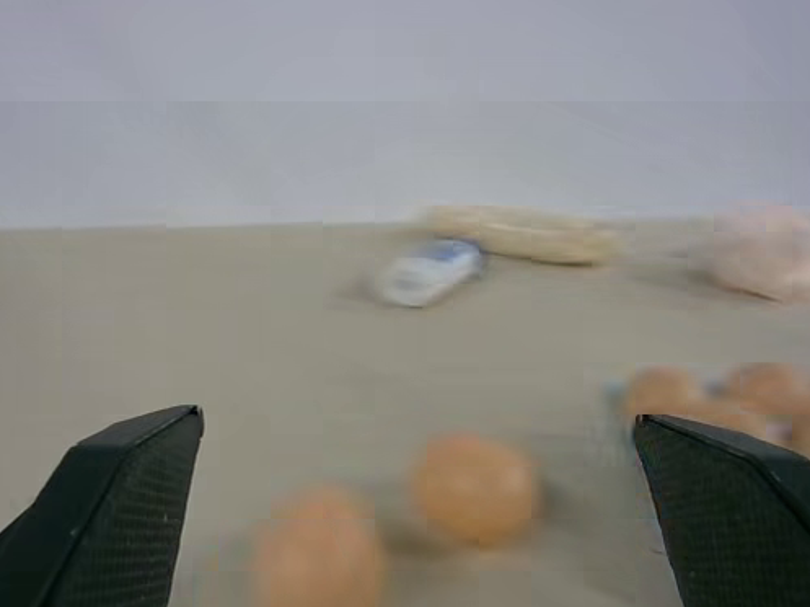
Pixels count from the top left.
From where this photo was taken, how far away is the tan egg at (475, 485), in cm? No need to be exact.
I'd estimate 22 cm.

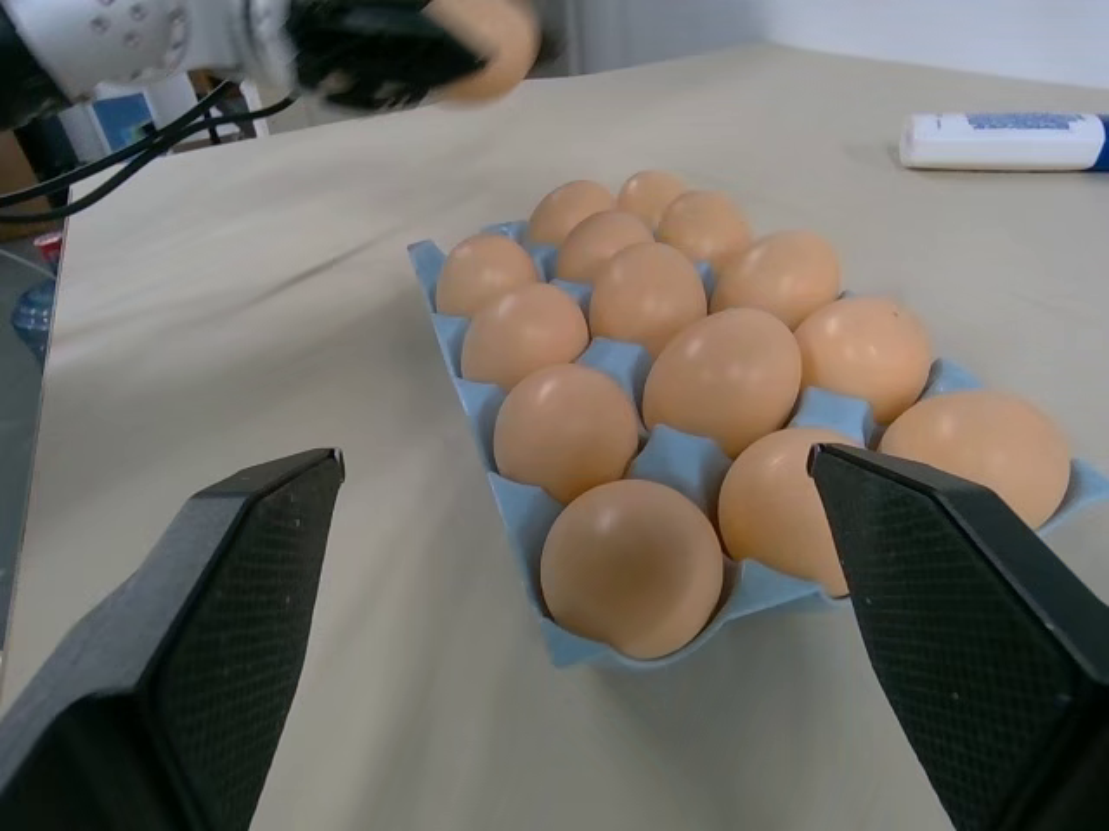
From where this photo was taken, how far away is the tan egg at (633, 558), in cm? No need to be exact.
I'd estimate 14 cm.

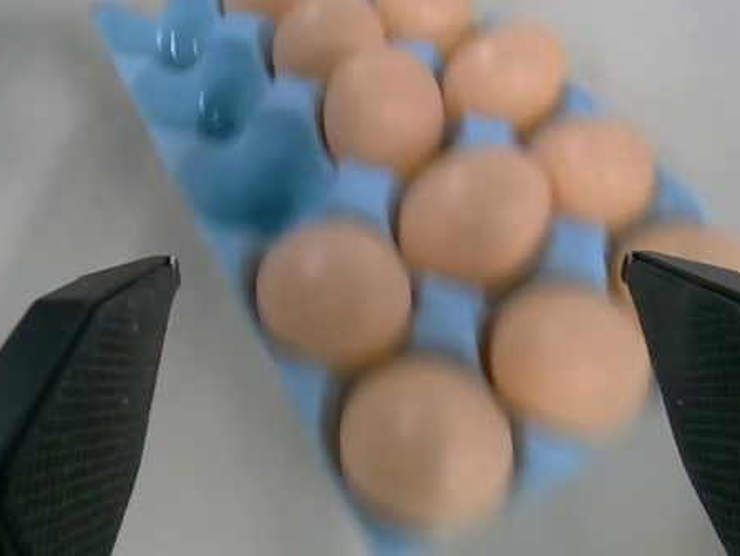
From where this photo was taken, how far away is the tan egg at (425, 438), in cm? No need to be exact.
I'd estimate 15 cm.

